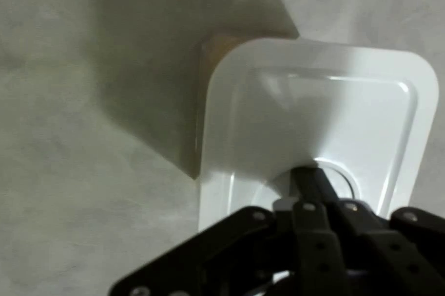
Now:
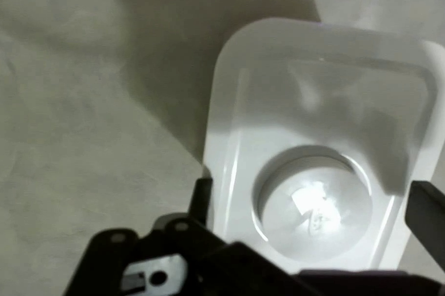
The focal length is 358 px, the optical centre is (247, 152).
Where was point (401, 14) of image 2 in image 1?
[351, 8]
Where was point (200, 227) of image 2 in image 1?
on the gripper
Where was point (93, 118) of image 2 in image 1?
[66, 155]
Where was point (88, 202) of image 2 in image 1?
[77, 236]
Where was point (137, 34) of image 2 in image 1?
[95, 67]
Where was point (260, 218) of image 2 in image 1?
hidden
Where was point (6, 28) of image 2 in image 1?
out of view
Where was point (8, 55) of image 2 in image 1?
out of view
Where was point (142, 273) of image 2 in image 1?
on the gripper
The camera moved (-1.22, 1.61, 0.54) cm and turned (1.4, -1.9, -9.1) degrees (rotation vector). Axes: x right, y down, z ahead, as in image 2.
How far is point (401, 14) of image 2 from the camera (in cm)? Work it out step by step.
Match in image 1: (351, 8)
Lens distortion: small
With the camera's turn undone = (351, 8) rotated by (-1.4, 1.9, 9.1) degrees = (384, 36)
Shift in y = 36 - 14 = 22 px
Pixels from centre = 36 - 152 = -116 px
Depth = (focal length × move down - pixels from centre × move ahead) / shift = (358 × 1.61 - (-116) × 0.54) / 22 = (576.38 - (-62.64)) / 22 = 639.02 / 22 = 29.0 cm
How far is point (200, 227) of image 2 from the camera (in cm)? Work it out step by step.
Match in image 1: it moves with the camera, so can't triangulate
Depth by eye ≈ 11.4 cm
